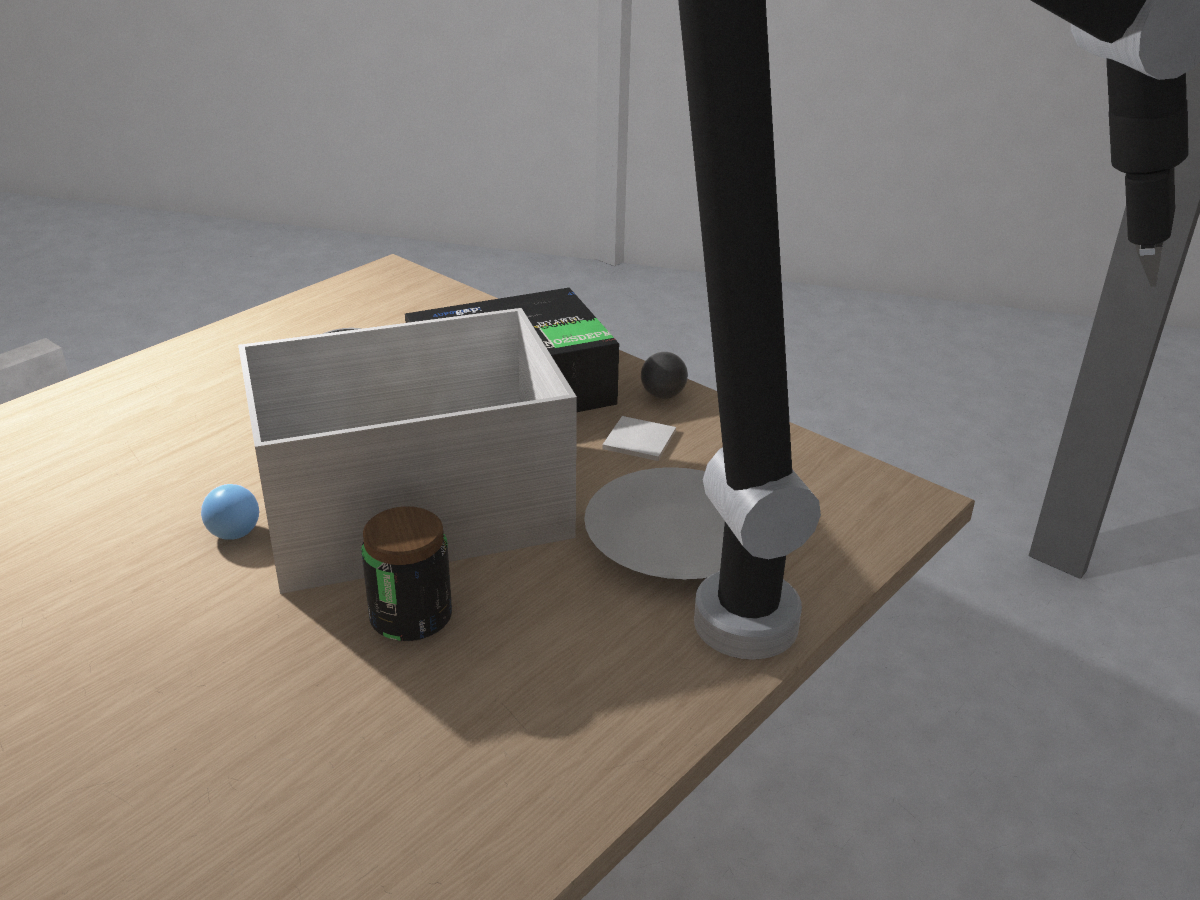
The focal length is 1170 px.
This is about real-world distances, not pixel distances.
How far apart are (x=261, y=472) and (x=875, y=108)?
2.713m

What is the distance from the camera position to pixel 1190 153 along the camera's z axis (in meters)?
1.975

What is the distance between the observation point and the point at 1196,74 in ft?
6.299

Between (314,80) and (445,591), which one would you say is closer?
(445,591)

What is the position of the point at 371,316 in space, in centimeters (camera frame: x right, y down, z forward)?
(-31.9, -18.6, 162.6)

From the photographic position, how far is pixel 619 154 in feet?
11.626

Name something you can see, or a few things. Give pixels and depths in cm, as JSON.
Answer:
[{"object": "ball", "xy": [230, 511], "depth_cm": 116.4}]

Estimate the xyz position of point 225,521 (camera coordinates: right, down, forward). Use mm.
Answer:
(-374, 71, 1164)

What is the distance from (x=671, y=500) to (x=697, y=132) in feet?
1.732

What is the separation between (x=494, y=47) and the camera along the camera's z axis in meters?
3.491

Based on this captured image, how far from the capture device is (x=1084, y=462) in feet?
7.670

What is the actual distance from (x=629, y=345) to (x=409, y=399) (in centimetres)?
204.6

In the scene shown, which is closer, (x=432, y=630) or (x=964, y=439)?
(x=432, y=630)

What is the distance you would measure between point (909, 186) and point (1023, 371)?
0.650 metres

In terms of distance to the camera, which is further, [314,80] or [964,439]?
[314,80]

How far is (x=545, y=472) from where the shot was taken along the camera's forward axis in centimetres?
115.4

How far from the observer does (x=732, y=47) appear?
761 millimetres

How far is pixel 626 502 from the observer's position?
1.248m
